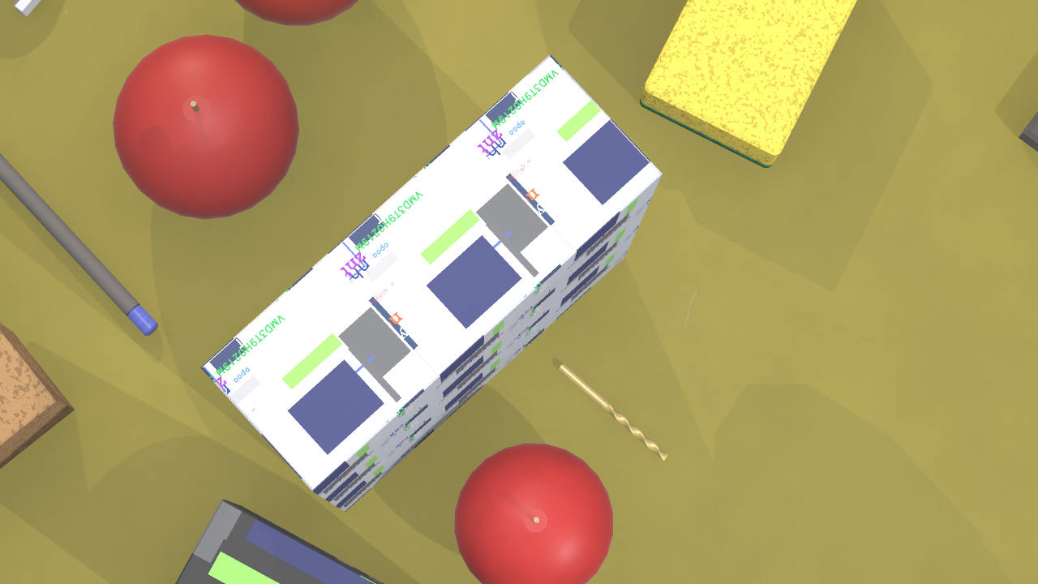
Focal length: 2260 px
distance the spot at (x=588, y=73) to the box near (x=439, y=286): 25.4 cm.
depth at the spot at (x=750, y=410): 102.8 cm.
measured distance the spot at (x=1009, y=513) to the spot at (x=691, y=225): 19.5 cm.
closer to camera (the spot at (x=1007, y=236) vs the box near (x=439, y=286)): The box near (x=439, y=286).
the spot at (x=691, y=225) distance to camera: 103.9 cm.
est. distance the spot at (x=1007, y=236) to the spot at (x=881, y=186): 6.2 cm.
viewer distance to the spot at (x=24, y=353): 100.3 cm.
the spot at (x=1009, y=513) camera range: 102.4 cm.
